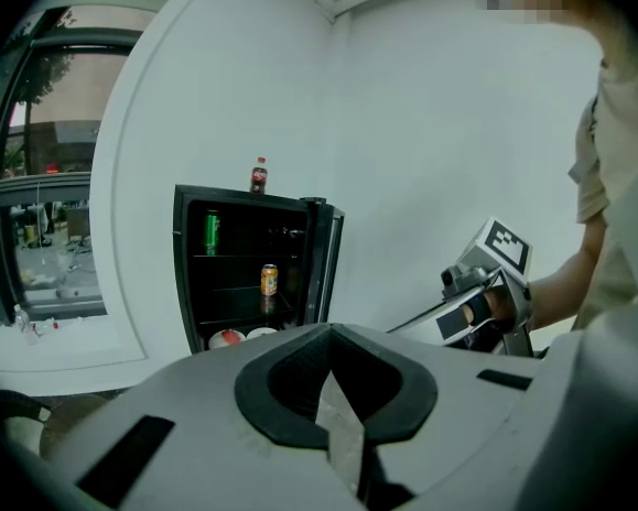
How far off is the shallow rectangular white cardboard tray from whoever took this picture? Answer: not in the image
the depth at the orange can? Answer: approximately 61cm
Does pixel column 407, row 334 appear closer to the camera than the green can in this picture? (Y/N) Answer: Y
